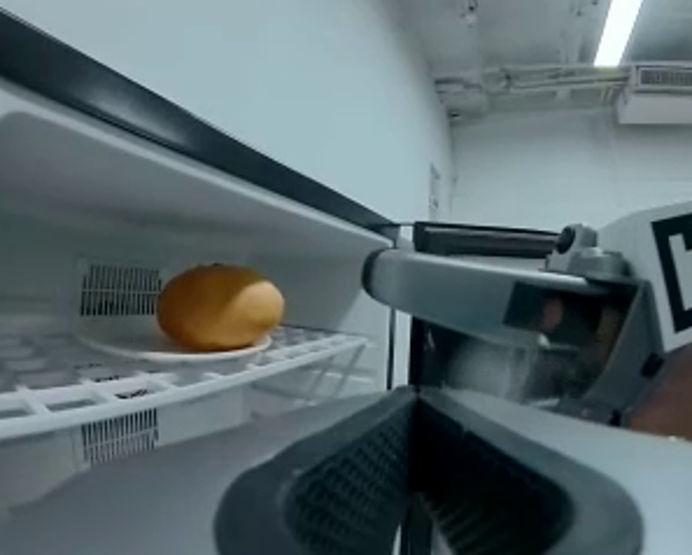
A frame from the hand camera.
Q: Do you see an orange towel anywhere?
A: no
